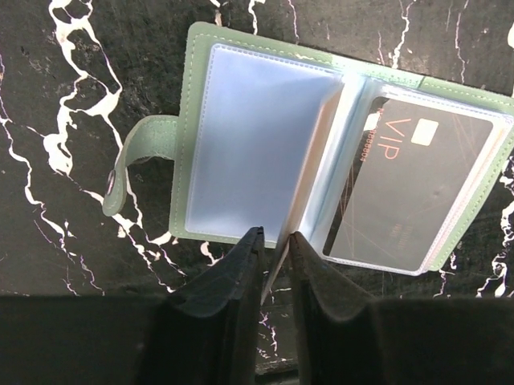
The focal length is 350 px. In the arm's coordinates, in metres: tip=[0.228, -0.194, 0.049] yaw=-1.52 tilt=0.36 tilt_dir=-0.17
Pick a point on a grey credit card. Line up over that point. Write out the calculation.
Grey credit card: at (420, 148)
Where the gripper would land: (271, 207)
Error right in the picture ≈ 0.066 m
Error up in the picture ≈ 0.032 m
Picture right, in the arm's axes = (cos(yaw), sin(yaw)) = (cos(-1.52), sin(-1.52)) = (0.051, -0.999)
Picture up, in the arm's axes = (-sin(yaw), cos(yaw)) = (0.999, 0.051)
Move = error right * picture right + error up * picture up = 0.066 * (0.051, -0.999) + 0.032 * (0.999, 0.051) = (0.035, -0.064) m
Goal = tip + move = (0.228, -0.194) + (0.035, -0.064) = (0.263, -0.258) m
Length of the move = sqrt(0.035^2 + (-0.064)^2) = 0.073 m
Lined up to begin with (within 0.02 m)? 0.073 >= 0.02, so no
